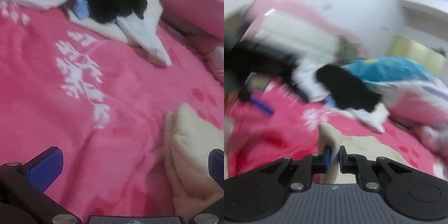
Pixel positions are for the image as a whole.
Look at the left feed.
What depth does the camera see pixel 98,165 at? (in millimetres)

About 204 millimetres.

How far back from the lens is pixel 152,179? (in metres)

About 0.245 metres.

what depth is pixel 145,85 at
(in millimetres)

About 371 millimetres.

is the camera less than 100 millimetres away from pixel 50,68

No.

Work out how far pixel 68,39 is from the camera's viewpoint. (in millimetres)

About 300 millimetres.

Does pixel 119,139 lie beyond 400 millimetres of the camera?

No.

